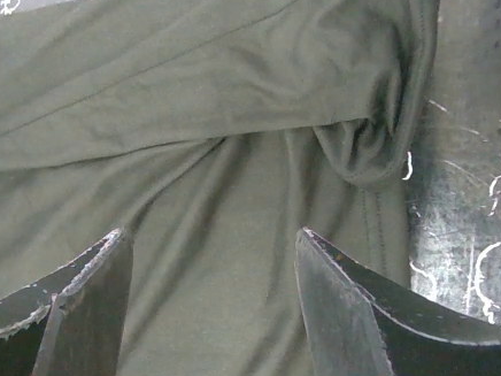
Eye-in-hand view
Prompt: How far away along the pointing direction is the cloth at x=215, y=108 from the gripper fingertips in cm?
Response: 11.2 cm

Prompt: Q: lateral offset of the cloth at x=215, y=108 from the end effector's fingertips. (Unit: cm)
Response: 0.2 cm right

